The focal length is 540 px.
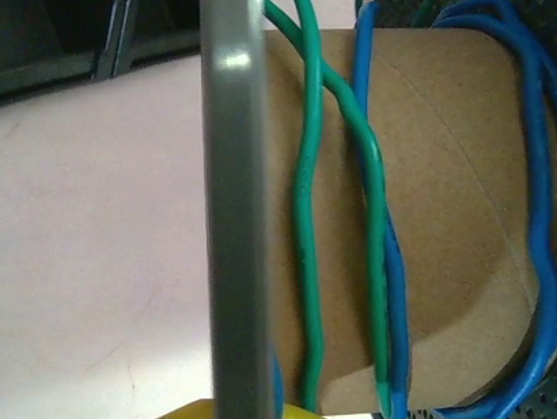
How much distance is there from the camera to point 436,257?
0.108 metres

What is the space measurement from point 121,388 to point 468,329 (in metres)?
0.346

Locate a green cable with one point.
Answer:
(302,199)

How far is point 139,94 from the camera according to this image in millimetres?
448

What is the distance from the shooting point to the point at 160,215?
1.471 feet

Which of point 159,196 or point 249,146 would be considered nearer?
point 249,146

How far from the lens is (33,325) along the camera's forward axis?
0.351 m

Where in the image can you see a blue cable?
[542, 178]

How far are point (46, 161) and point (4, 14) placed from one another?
10.5 cm

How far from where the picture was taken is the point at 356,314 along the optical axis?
10.7cm

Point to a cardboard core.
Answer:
(439,207)

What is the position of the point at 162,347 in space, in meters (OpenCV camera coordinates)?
(-0.096, 0.114, 0.431)

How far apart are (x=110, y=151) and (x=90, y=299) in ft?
0.387

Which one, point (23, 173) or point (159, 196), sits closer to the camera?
point (23, 173)

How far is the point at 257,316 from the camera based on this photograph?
0.045m

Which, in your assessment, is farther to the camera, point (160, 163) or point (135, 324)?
point (160, 163)

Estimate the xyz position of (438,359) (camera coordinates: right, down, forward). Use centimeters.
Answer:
(3.3, 3.1, 11.3)

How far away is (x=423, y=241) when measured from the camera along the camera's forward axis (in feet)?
0.353

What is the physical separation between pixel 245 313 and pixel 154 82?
446 millimetres

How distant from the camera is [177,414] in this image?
83mm
